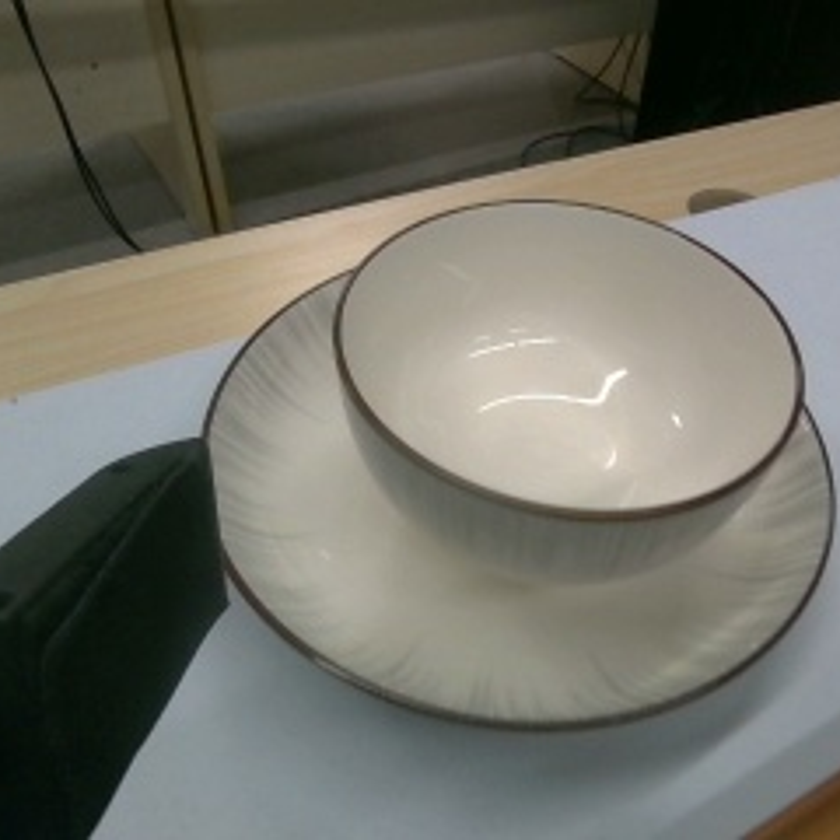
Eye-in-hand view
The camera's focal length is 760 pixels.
What distance separates the bowl from the camera in inches?
Somewhere near 9in.
What distance separates the saucer from the camera in inches?
Somewhere near 8in.
Jaw opening for the bowl in inches?
It's about 4in across.
how far between the bowl at (568, 365) and the saucer at (488, 649)
Use inches.
Best guess: 4in.
